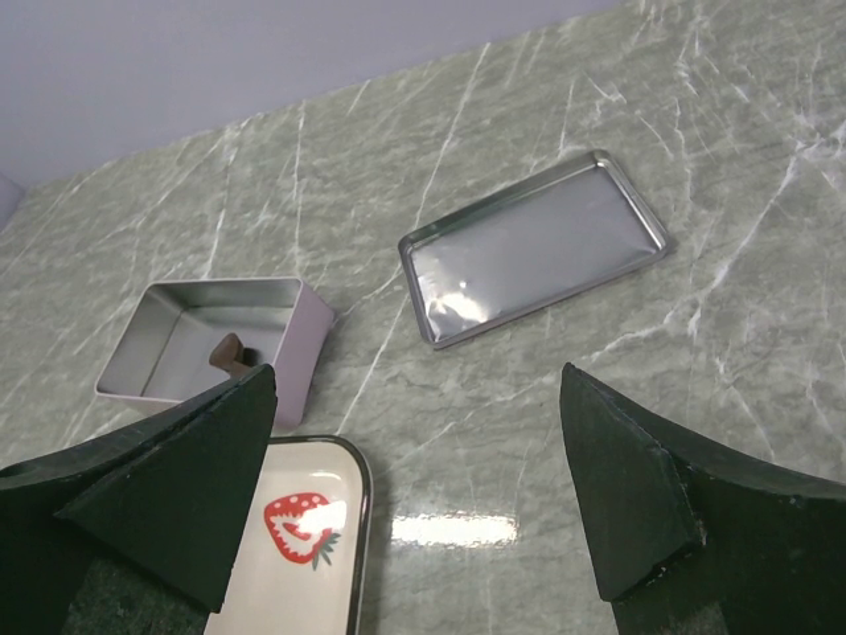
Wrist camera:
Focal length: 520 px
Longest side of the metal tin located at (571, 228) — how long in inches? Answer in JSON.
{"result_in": 7.7}
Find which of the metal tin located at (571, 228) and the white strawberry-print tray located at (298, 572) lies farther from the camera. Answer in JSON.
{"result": "metal tin"}
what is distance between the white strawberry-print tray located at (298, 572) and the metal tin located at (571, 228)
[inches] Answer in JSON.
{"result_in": 12.6}
